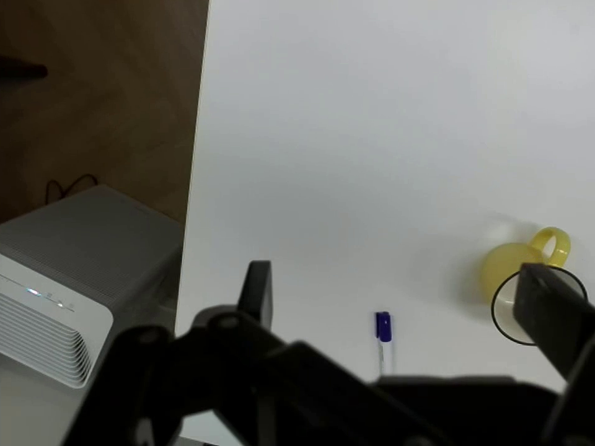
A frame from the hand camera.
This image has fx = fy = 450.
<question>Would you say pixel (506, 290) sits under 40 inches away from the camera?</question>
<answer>yes</answer>
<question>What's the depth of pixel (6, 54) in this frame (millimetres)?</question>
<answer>around 1315 millimetres</answer>
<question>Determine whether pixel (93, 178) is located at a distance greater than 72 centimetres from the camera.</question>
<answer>yes</answer>
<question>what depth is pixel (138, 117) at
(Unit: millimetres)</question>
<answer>around 1306 millimetres</answer>
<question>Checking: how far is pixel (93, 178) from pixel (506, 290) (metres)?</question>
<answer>around 1.245 metres</answer>
